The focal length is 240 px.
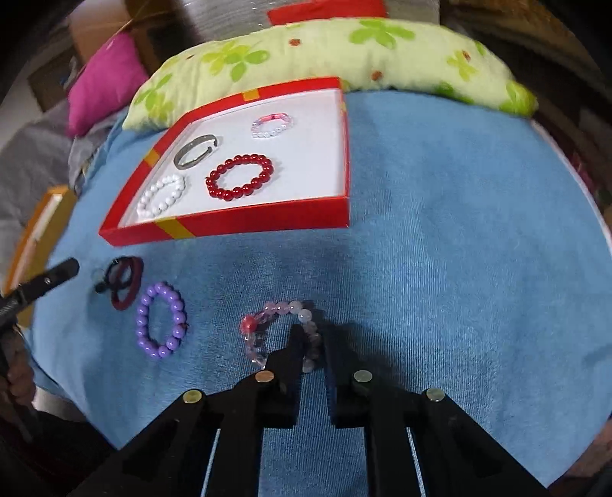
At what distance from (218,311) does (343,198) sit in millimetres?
107

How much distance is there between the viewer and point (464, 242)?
0.139 meters

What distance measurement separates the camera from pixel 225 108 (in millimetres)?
300

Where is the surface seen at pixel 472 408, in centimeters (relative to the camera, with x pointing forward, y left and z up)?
(9.0, -9.1, -7.8)

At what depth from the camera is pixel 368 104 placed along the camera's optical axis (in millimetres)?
252

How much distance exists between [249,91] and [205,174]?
7.34 inches

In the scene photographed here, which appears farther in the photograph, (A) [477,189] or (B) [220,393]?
(A) [477,189]

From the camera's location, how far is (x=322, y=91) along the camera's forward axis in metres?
0.271

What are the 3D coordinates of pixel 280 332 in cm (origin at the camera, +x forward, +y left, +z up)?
(13.3, 1.7, -3.6)

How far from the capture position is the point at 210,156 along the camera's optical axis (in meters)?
0.235

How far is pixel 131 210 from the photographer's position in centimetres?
22.4

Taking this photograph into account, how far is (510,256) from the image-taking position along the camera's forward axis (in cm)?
12.7

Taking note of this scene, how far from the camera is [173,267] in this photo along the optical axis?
0.171m

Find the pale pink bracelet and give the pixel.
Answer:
[283, 329]

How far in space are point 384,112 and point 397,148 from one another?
0.091 m

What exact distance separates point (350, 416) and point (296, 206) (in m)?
0.119

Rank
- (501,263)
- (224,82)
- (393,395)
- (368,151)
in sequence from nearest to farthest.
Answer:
(393,395)
(501,263)
(368,151)
(224,82)

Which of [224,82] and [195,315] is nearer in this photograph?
[195,315]
